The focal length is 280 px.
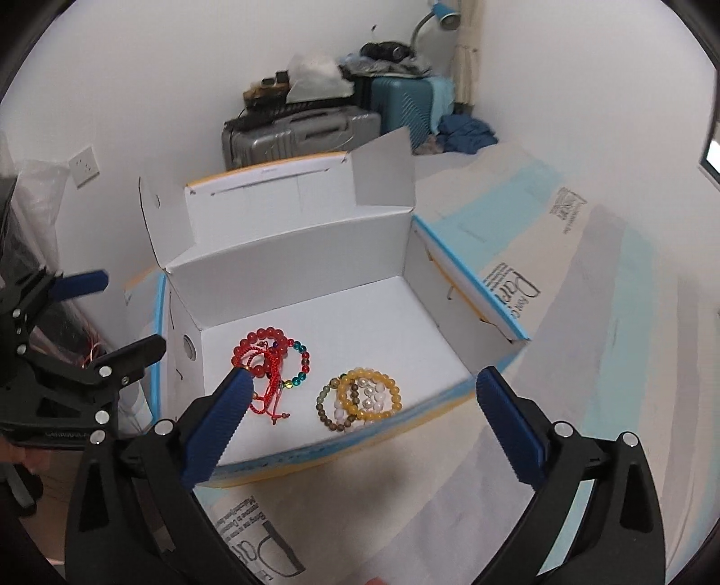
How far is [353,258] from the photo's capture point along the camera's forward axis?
379mm

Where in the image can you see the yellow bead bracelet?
(369, 394)

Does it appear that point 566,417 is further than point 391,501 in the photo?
Yes

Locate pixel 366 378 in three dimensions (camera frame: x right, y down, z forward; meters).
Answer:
(-0.001, 0.098, 0.308)

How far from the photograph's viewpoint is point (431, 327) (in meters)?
0.378

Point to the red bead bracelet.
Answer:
(263, 344)

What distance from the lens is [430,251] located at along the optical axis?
13.67 inches

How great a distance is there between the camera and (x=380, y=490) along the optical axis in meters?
0.235

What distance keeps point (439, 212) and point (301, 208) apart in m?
0.307

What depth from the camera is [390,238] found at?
0.380m

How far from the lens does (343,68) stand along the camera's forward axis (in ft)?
2.160

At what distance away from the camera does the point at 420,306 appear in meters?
0.402

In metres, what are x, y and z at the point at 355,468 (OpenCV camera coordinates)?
(-0.013, 0.184, 0.250)

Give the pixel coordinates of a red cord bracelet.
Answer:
(270, 383)

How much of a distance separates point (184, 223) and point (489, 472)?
581 mm

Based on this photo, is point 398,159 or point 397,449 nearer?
point 397,449

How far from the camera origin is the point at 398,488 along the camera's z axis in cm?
23.7

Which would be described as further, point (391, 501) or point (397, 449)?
point (397, 449)

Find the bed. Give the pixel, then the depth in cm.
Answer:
(585,315), 42.6 cm

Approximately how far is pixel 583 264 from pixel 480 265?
12.91 inches

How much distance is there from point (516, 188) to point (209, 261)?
0.839 m
